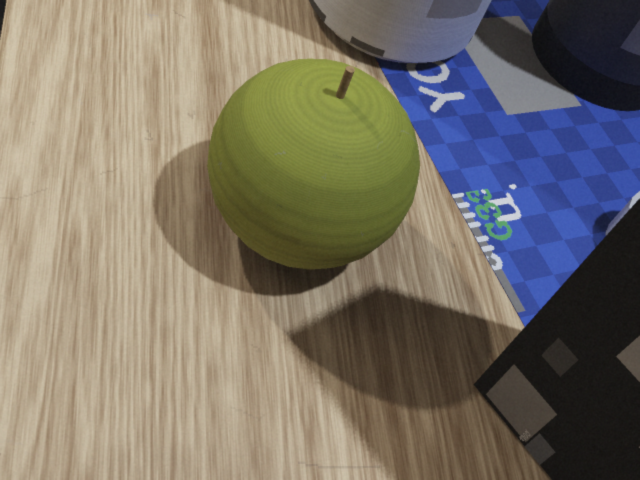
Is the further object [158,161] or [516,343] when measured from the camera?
[158,161]

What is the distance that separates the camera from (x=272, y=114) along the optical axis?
0.756 feet

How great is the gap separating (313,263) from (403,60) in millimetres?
121

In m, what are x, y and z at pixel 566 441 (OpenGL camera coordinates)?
(0.069, -0.056, -0.236)

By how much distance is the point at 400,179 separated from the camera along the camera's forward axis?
0.780ft

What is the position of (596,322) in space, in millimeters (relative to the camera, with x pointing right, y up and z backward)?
(69, -21, -211)

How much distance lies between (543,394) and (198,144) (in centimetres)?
13.9

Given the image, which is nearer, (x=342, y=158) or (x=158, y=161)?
(x=342, y=158)

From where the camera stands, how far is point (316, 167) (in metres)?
0.23

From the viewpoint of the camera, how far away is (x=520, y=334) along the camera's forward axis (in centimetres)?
23.4

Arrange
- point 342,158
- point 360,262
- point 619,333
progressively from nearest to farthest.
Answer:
1. point 619,333
2. point 342,158
3. point 360,262

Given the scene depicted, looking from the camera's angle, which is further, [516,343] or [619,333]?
[516,343]

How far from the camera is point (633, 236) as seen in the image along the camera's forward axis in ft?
0.63

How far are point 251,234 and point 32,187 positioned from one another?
0.07 metres

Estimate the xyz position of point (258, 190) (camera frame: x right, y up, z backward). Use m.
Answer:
(-0.017, 0.013, -0.231)

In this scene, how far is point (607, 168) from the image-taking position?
1.102 ft

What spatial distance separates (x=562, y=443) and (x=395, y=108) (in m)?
0.11

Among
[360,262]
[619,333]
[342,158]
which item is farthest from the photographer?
[360,262]

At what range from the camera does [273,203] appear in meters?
0.23

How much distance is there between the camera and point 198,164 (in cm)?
28.4

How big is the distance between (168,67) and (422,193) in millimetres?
102

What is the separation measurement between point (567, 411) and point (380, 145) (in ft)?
0.29

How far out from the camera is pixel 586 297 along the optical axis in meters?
0.21
